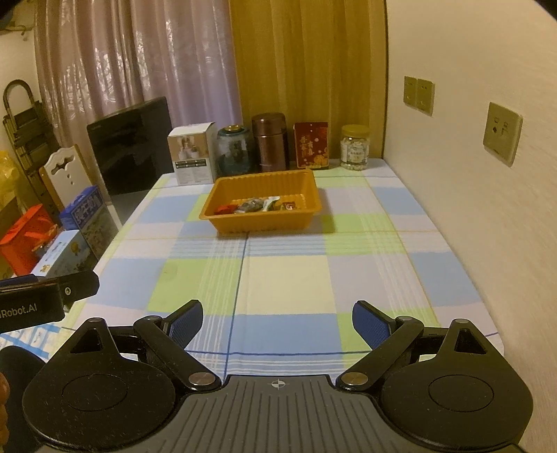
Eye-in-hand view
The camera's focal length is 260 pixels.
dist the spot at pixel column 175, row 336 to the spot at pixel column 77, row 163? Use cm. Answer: roughly 178.2 cm
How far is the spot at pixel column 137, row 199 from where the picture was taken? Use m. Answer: roughly 1.101 m
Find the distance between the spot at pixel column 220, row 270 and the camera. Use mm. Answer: roughly 524 mm
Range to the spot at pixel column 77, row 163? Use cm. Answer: roughly 125.3 cm
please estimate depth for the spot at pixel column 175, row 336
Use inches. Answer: roughly 3.6 in
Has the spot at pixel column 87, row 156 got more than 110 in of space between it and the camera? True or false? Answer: false
